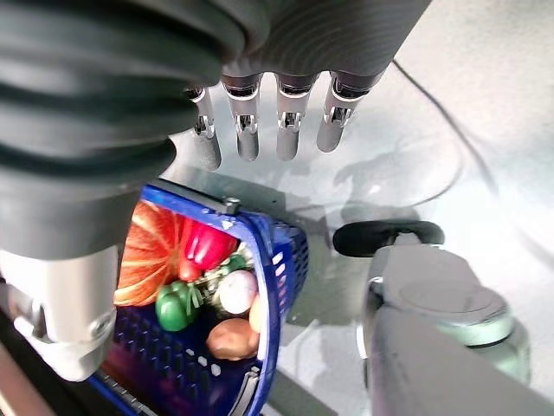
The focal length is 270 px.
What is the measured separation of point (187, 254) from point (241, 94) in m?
0.381

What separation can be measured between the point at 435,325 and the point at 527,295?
0.510m

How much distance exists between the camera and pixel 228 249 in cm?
48.9

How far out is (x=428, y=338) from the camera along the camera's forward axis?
15.6 cm

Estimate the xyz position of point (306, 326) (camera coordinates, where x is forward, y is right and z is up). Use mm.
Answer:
(680, 111, -260)

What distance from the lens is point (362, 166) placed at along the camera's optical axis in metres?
0.602

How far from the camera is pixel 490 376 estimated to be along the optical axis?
120 mm

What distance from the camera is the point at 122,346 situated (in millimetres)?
469

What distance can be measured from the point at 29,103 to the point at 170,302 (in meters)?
0.517

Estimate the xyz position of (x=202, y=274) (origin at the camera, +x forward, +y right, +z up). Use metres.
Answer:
(0.529, -0.114, -0.102)

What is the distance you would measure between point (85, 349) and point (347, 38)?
0.356ft

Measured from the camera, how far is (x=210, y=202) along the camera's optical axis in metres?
0.321

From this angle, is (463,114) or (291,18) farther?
(463,114)

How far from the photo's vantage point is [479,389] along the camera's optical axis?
0.114 metres

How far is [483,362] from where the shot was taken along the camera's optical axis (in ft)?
0.431

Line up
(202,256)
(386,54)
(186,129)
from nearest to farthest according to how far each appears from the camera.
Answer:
(186,129), (386,54), (202,256)

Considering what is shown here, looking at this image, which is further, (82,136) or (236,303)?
(236,303)

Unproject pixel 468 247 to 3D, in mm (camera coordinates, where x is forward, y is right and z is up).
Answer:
(537, 405, -51)

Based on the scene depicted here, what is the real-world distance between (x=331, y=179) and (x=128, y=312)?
51.1 centimetres

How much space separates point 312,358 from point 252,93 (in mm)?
690

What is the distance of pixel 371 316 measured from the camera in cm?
21.8

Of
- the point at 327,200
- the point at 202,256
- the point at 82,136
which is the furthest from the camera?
the point at 327,200

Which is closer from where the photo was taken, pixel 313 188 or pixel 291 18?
pixel 291 18
